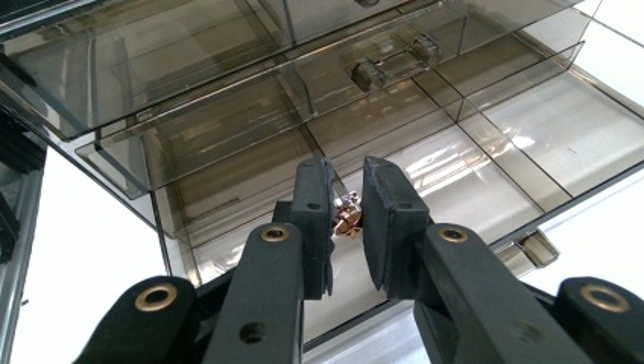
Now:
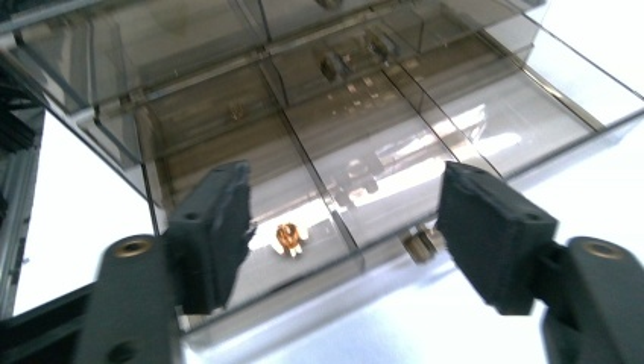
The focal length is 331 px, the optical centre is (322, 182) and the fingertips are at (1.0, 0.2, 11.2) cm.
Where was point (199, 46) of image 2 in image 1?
[213, 56]
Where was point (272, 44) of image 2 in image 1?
[294, 51]
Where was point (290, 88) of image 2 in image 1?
[316, 99]
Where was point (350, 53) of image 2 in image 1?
[384, 58]
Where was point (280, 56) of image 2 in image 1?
[304, 64]
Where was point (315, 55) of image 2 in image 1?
[343, 61]
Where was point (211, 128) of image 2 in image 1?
[227, 146]
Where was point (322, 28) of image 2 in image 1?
[350, 31]
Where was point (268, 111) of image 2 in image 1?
[289, 125]
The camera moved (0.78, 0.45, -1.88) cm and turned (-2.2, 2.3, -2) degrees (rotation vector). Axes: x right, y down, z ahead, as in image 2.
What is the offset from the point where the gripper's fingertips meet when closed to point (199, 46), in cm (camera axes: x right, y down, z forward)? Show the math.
Same point in image 1: (213, 56)
Lens distortion: small
Corrected for the turn = (213, 56) rotated by (2.2, -2.3, 2) degrees = (201, 35)
Disparity in y = 35 - 46 = -11 px
Pixels from centre = 35 - 182 = -147 px
Depth = (focal length * move down - pixels from centre * move ahead) / disparity = (331 * 0.45 - (-147) * (-1.88)) / (-11) = (148.95 - 276.36) / (-11) = -127.41 / (-11) = 11.6 cm
Right of the camera = (x - centre x) * depth / focal length = (199 - 322) * 11.6 / 331 = -4.3 cm
Down from the camera = (y - centre y) * depth / focal length = (46 - 182) * 11.6 / 331 = -4.8 cm
Offset = (right, down, depth) - fingertips = (-4.3, -4.8, 11.6) - (1.0, 0.2, 11.2) = (-5.3, -5.0, 0.4) cm
Would the fingertips close on that exact spot? no
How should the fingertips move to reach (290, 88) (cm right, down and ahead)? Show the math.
Same point in image 1: (316, 99)
Lens distortion: small
Corrected for the turn = (316, 99) rotated by (2.2, -2.3, 2) degrees = (306, 85)
Disparity in x = 306 - 290 = 16 px
Pixels from centre = 306 - 322 = -16 px
Depth = (focal length * move right - pixels from centre * move ahead) / disparity = (331 * 0.78 - (-16) * (-1.88)) / 16 = (258.18 - 30.08) / 16 = 228.1 / 16 = 14.3 cm
Right of the camera = (x - centre x) * depth / focal length = (290 - 322) * 14.3 / 331 = -1.4 cm
Down from the camera = (y - centre y) * depth / focal length = (88 - 182) * 14.3 / 331 = -4.1 cm
Offset = (right, down, depth) - fingertips = (-1.4, -4.1, 14.3) - (1.0, 0.2, 11.2) = (-2.4, -4.3, 3.1) cm
Would the fingertips close on that exact spot? no
